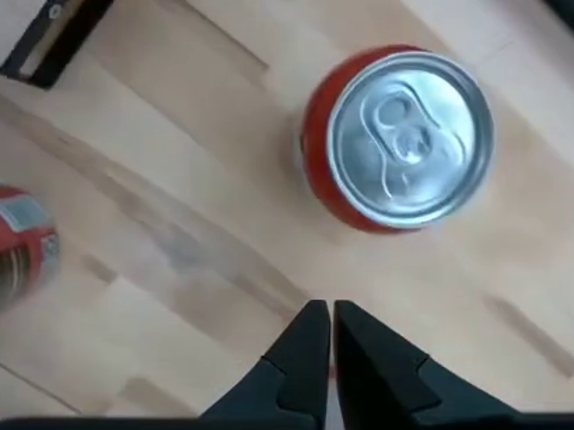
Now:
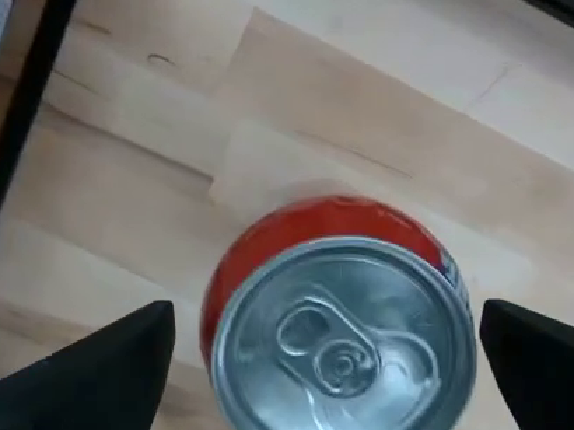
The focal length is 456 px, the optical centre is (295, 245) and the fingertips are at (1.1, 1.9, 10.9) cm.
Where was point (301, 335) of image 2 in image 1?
[391, 116]
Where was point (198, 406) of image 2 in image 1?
[204, 258]
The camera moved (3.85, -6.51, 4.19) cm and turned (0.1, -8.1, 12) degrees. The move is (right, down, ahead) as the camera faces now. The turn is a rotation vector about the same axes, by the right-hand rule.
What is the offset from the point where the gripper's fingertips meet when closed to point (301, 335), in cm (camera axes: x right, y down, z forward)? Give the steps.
Match in image 1: (391, 116)
Lens distortion: small
Without the rotation = (391, 116) rotated by (-0.1, 8.1, -12) degrees = (430, 88)
Shift in y = 88 - 335 = -247 px
Pixels from centre = 88 - 245 = -157 px
Depth = (focal length * move down - pixels from centre * move ahead) / shift = (456 * (-6.51) - (-157) * 4.19) / (-247) = (-2968.56 - (-657.83)) / (-247) = -2310.73 / (-247) = 9.4 cm
Right of the camera = (x - centre x) * depth / focal length = (301 - 295) * 9.4 / 456 = 0.1 cm
Down from the camera = (y - centre y) * depth / focal length = (335 - 245) * 9.4 / 456 = 1.9 cm
Offset = (right, down, depth) - fingertips = (0.1, 1.9, 9.4) - (1.1, 1.9, 10.9) = (-1.0, 0.0, -1.5) cm
Is that point where the fingertips would close? yes
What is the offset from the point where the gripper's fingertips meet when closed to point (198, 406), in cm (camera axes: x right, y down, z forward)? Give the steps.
Match in image 1: (204, 258)
Lens distortion: small
Without the rotation = (204, 258) rotated by (-0.1, 8.1, -12) degrees = (274, 270)
Shift in y = 270 - 406 = -136 px
Pixels from centre = 270 - 245 = 25 px
Depth = (focal length * move down - pixels from centre * move ahead) / shift = (456 * (-6.51) - 25 * 4.19) / (-136) = (-2968.56 - 104.75) / (-136) = -3073.31 / (-136) = 22.6 cm
Right of the camera ~ -4.9 cm
Down from the camera ~ 8.1 cm
Offset = (right, down, depth) - fingertips = (-4.9, 8.1, 22.6) - (1.1, 1.9, 10.9) = (-6.0, 6.2, 11.7) cm
Is that point where the fingertips would close? no
